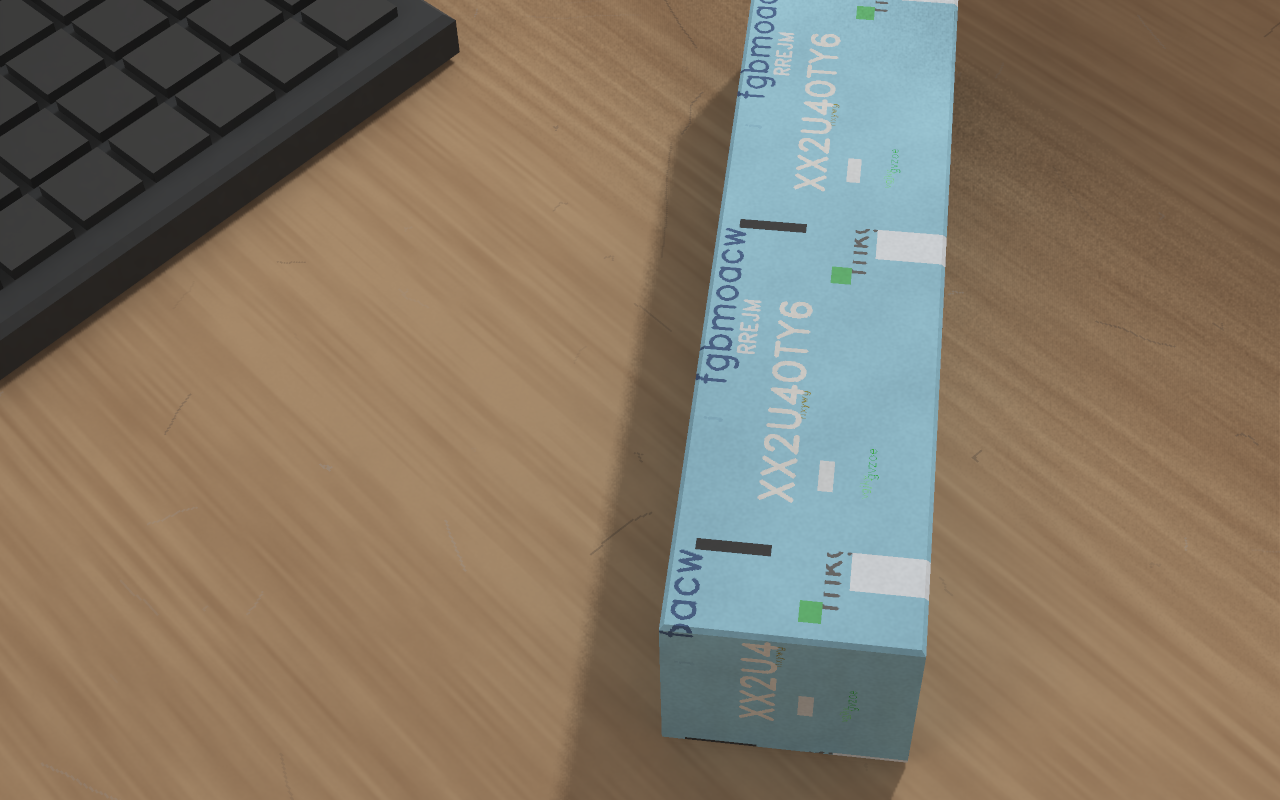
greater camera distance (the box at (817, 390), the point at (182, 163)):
The point at (182, 163)
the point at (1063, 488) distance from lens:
15.5 inches
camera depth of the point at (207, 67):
17.9 inches
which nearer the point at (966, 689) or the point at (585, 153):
The point at (966, 689)
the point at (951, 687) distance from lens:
14.4 inches
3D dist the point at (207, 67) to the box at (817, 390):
7.0 inches
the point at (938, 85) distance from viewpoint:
16.2 inches
